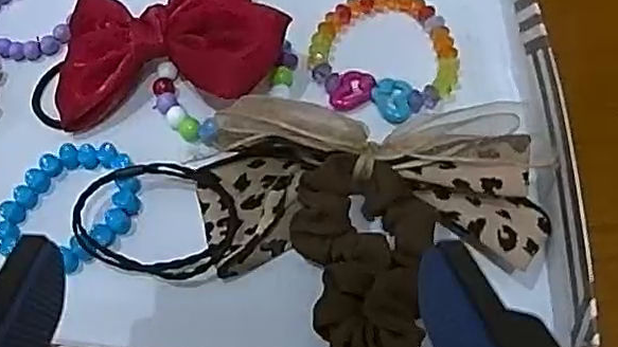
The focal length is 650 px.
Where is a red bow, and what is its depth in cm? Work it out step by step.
Position in the image: (214, 31)
Opposite edges: (57, 85), (261, 4)
Size in pixels = sqrt((261 - 57)^2 + (85 - 4)^2) = 219 px
True size ≈ 9.9 cm
Distance = focal length * true size / size in pixels = 650 * 9.9 / 219 = 29.4 cm
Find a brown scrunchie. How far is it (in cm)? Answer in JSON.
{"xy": [368, 308], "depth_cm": 19.4}
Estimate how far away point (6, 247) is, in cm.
25.2
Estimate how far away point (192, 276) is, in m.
0.24
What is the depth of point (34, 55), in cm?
32.1
